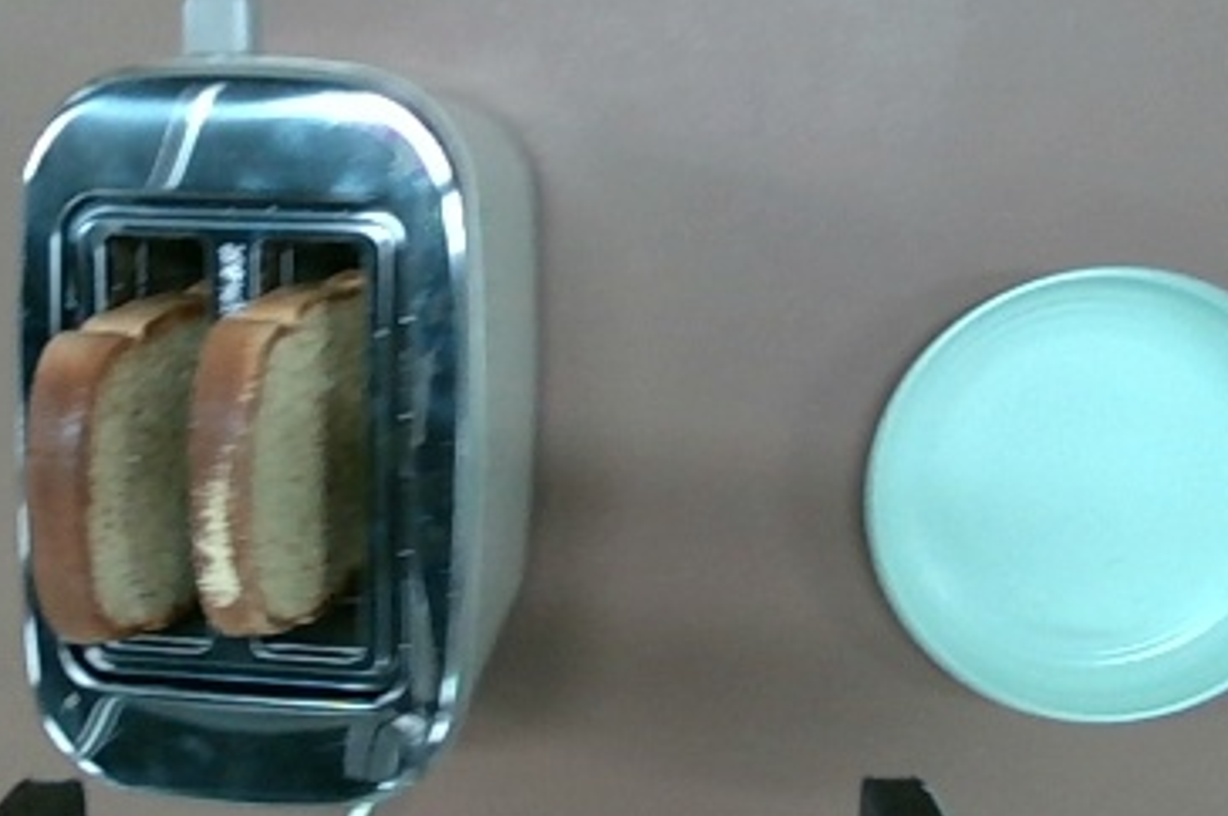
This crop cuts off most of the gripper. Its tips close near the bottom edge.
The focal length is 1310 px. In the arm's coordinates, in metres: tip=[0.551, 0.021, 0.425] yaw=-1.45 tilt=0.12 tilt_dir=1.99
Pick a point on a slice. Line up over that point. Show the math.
Slice: at (113, 386)
Spot straight below the gripper: (647, 327)
Offset right in the image ≈ -0.152 m
Offset up in the image ≈ 0.012 m (measured in the arm's xy plane; from this camera angle, the point appears below the landing spot)
Image right, in the arm's axes = (cos(yaw), sin(yaw)) = (cos(-1.45), sin(-1.45)) = (0.121, -0.993)
Image up, in the arm's axes = (-sin(yaw), cos(yaw)) = (0.993, 0.121)
Move = offset right × image right + offset up × image up = -0.152 × (0.121, -0.993) + 0.012 × (0.993, 0.121) = (-0.006, 0.152) m
Goal = tip + move = (0.551, 0.021) + (-0.006, 0.152) = (0.545, 0.173) m
Distance to move = √((-0.006)² + 0.152²) = 0.152 m
Lined up to begin with (within 0.02 m)? 0.152 ≥ 0.02, so no
